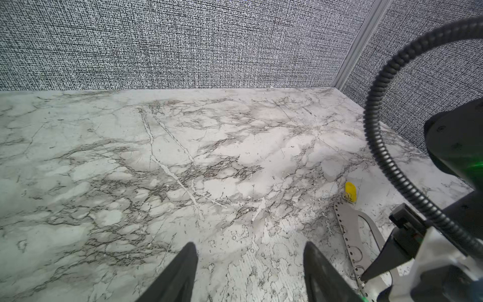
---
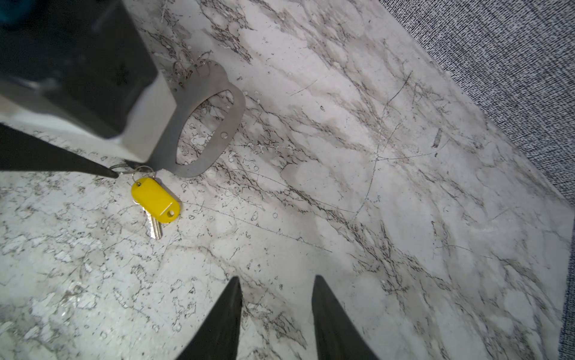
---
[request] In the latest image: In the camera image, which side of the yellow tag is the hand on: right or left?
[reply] right
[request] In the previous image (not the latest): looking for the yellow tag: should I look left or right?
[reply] right
